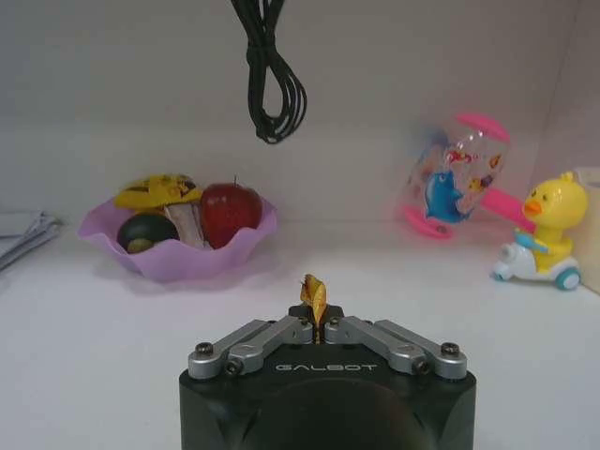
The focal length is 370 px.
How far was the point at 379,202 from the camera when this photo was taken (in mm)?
576

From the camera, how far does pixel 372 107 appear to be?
0.520 meters

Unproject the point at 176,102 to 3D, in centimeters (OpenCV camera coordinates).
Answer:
(-15.6, -16.5, 48.2)

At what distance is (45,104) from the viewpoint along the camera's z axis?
46.2cm

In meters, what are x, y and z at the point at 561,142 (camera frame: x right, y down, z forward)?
(0.398, -0.129, 0.545)

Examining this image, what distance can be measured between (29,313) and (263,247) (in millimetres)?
250

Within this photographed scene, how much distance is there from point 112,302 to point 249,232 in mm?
146

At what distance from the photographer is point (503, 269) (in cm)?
40.6

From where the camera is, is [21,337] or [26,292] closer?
[21,337]

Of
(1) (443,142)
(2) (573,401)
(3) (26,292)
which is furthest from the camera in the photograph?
(1) (443,142)

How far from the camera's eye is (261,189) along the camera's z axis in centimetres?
54.1

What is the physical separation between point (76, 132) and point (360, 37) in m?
0.394

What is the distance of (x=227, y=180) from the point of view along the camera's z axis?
0.528m

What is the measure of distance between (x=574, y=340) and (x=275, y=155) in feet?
1.304

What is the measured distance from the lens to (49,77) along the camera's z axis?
452 millimetres

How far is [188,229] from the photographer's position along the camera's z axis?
0.420m

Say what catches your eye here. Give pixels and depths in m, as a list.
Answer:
- pink fruit bowl (179,230): 0.414 m
- pink toy (459,172): 0.475 m
- duck toy (544,235): 0.393 m

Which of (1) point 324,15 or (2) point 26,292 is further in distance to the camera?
(1) point 324,15
